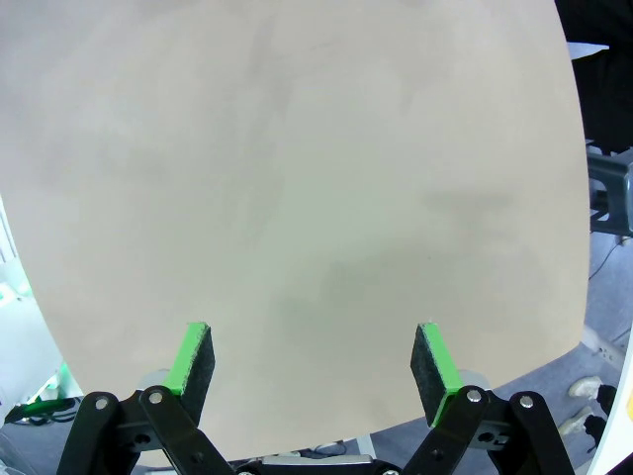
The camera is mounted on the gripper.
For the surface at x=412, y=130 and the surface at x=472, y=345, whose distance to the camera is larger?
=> surface at x=472, y=345
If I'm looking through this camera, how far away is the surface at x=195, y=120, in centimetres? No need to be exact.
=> 26
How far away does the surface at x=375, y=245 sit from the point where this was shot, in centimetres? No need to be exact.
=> 30
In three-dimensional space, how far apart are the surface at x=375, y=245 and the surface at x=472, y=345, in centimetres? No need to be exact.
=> 16
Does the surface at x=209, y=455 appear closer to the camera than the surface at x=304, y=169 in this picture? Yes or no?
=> Yes.
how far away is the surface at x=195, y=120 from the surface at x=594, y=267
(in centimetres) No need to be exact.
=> 182
